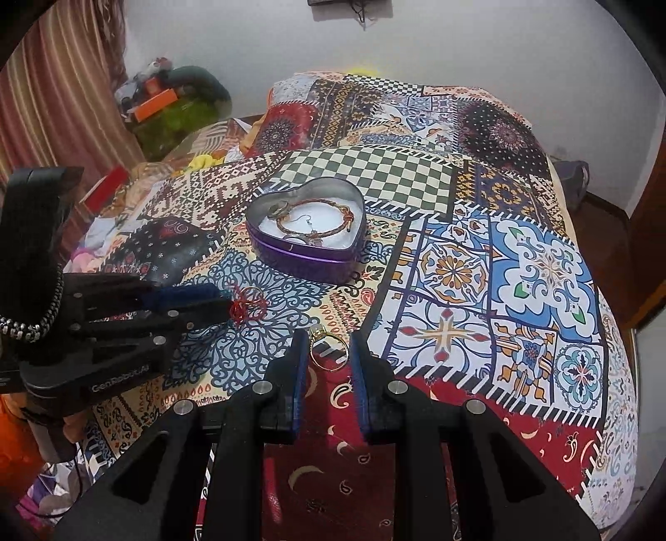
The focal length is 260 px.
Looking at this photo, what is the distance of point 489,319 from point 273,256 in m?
0.17

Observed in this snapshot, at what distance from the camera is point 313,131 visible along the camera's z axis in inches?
21.21

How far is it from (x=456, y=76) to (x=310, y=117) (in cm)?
101.5

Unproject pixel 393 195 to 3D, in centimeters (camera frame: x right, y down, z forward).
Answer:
(7.2, -8.3, 25.3)

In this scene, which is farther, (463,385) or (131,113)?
(131,113)

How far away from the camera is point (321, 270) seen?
183 millimetres

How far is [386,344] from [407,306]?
1.48 inches

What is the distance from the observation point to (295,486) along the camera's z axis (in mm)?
78

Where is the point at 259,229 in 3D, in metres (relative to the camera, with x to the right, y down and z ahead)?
(-0.050, -0.035, 0.193)

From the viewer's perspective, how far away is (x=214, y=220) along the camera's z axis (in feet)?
0.93

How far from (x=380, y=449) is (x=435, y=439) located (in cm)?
4.7

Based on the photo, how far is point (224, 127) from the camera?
3.005 feet

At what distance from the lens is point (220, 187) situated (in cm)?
31.2

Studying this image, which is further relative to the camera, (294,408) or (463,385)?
(463,385)

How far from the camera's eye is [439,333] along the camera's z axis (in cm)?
14.8

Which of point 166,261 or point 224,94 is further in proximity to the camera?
point 224,94

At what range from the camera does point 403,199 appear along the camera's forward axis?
0.25 m
